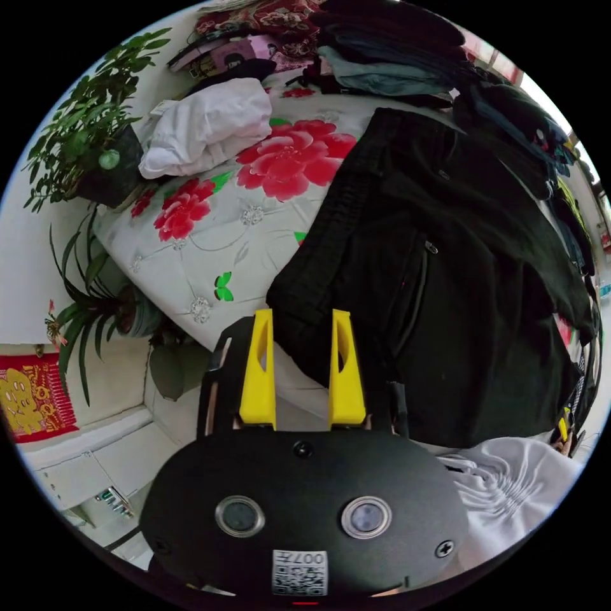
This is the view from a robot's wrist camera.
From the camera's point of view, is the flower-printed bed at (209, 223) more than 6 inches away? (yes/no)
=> Yes.
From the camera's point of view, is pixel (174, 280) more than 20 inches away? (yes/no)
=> No.
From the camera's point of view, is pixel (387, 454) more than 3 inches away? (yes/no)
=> No.
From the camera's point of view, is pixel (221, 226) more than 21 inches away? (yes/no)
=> No.
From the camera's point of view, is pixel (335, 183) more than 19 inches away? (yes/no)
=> No.
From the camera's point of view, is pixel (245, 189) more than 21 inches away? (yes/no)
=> No.
